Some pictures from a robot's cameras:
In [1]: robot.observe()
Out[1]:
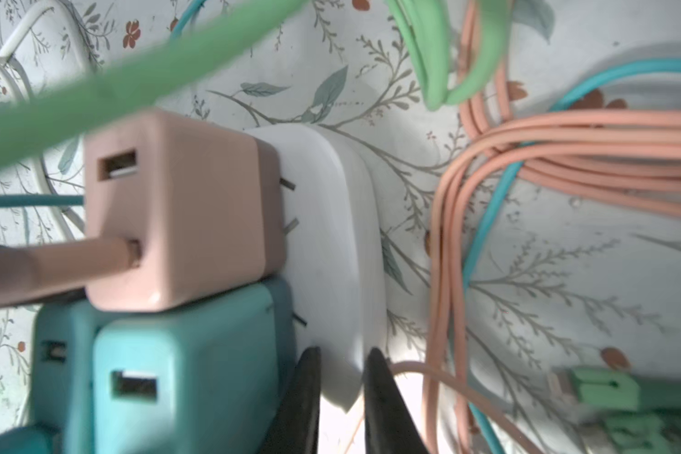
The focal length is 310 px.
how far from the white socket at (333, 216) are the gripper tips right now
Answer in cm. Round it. 4 cm.
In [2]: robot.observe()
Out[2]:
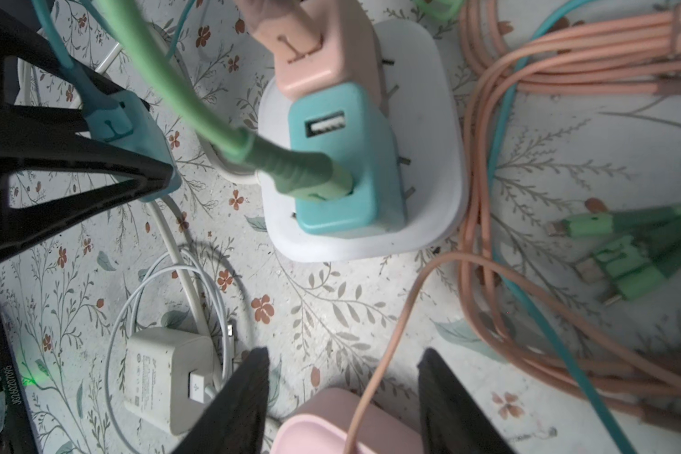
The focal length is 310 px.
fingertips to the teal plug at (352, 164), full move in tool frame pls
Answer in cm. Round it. Right by 0 cm / up by 6 cm / forward by 2 cm.
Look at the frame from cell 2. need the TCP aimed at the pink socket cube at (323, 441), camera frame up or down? Down.
